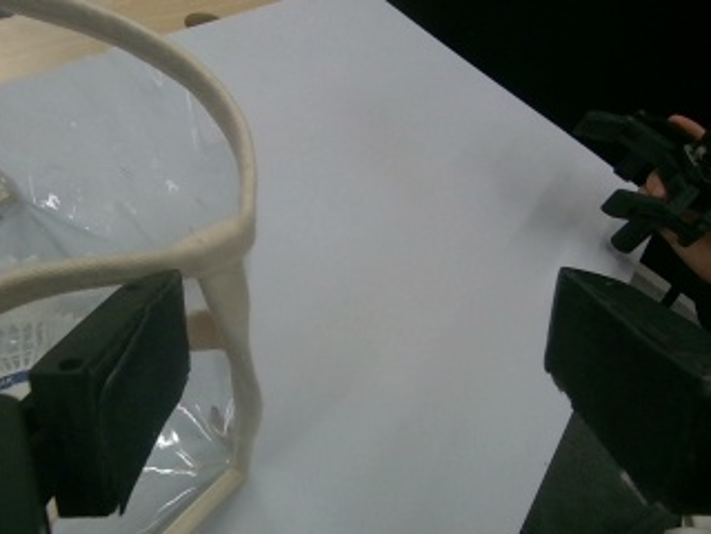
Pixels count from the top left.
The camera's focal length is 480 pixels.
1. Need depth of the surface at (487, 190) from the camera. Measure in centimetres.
50.2 cm
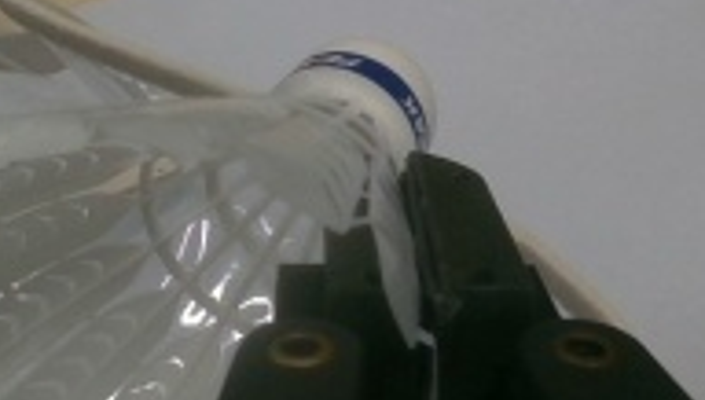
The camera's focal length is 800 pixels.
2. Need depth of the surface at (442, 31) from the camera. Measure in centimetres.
43.6 cm
